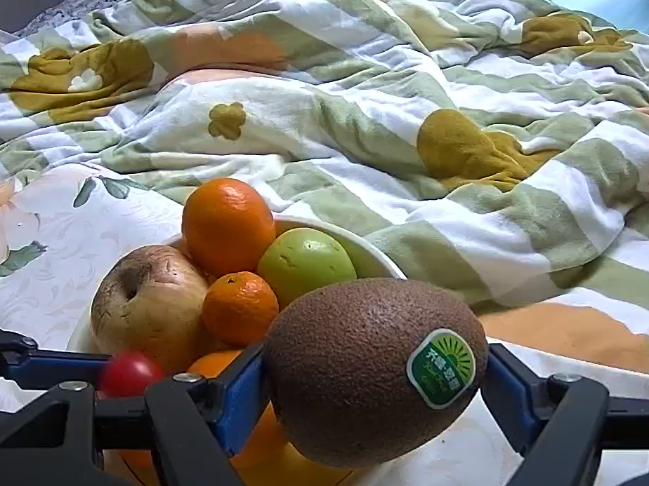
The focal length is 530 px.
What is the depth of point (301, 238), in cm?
27.4
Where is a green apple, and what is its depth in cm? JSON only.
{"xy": [305, 261], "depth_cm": 26.5}
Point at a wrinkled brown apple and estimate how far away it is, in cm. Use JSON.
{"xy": [149, 299], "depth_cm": 23.2}
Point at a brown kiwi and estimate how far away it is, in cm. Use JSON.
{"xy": [340, 346], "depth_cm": 11.5}
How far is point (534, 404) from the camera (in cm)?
9.6
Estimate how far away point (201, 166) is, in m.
0.72
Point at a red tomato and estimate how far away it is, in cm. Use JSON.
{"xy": [129, 372], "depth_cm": 19.7}
